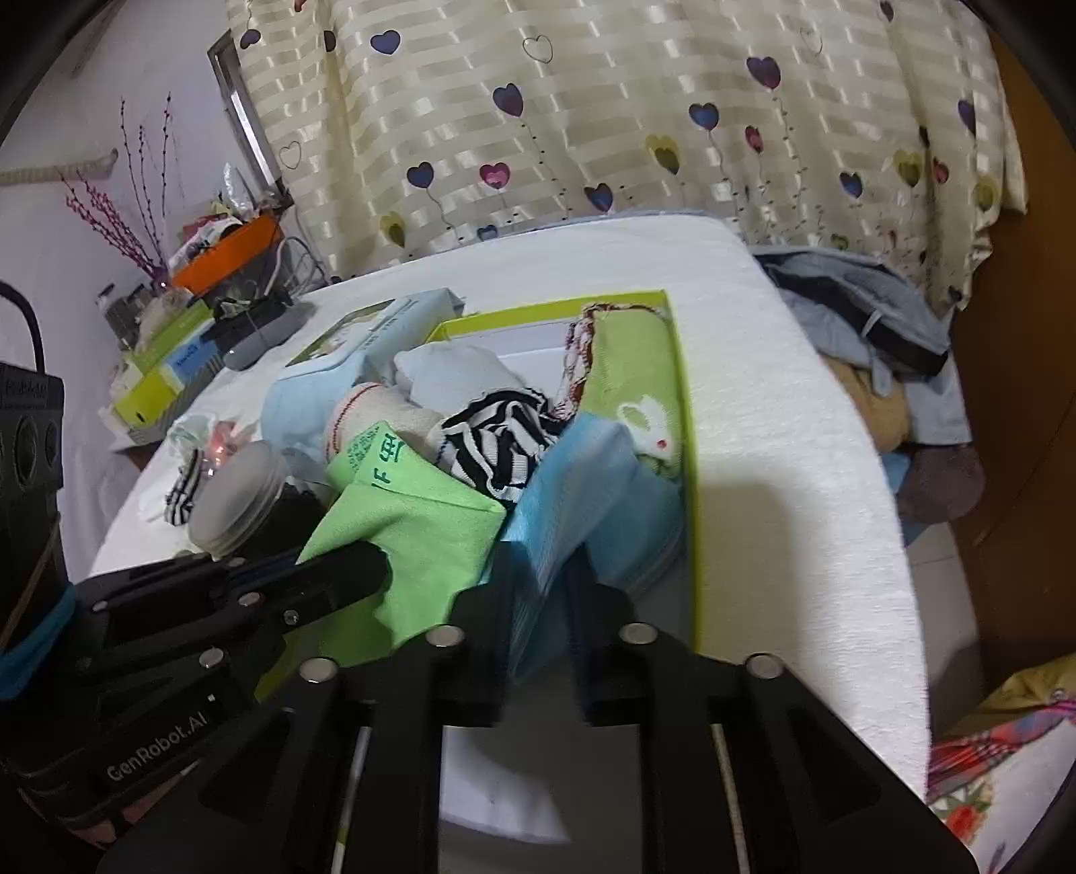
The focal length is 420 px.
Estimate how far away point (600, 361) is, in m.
0.184
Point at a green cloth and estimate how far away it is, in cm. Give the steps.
Position in the image: (633, 386)
Endpoints: (582, 392), (678, 392)
Span in the image = 678 - 582 = 96 px
Physical span: about 4.1 cm
Distance = focal length * physical span / span in the image = 420 * 4.1 / 96 = 17.9 cm
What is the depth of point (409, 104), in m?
0.473
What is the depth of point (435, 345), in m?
0.195
